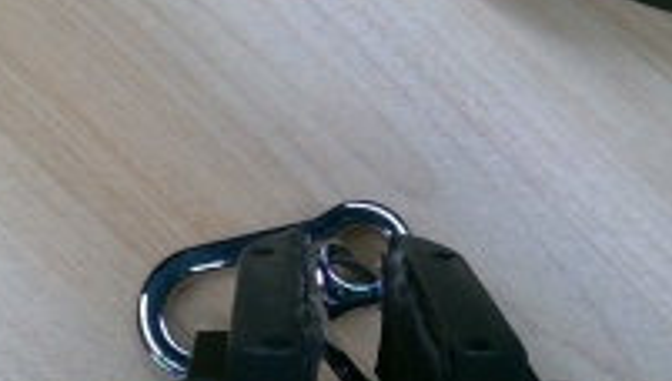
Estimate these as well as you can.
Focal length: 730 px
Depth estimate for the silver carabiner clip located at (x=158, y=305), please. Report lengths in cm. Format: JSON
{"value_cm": 12.3}
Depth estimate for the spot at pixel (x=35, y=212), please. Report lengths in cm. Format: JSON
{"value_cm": 12.5}
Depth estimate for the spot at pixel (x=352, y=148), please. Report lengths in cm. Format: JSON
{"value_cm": 13.5}
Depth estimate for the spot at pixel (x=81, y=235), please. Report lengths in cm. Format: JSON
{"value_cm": 12.5}
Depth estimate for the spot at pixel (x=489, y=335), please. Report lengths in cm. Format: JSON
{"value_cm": 7.8}
